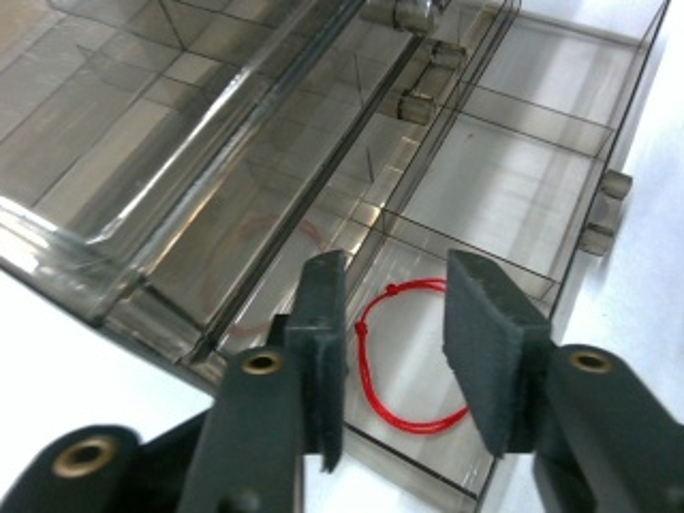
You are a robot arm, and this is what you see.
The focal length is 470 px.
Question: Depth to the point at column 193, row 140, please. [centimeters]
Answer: 8.8 cm

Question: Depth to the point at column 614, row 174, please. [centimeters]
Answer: 16.6 cm

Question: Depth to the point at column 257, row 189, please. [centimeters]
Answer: 9.9 cm

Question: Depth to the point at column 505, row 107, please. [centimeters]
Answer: 20.5 cm

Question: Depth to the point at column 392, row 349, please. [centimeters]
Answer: 17.0 cm

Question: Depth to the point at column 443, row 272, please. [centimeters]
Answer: 18.1 cm

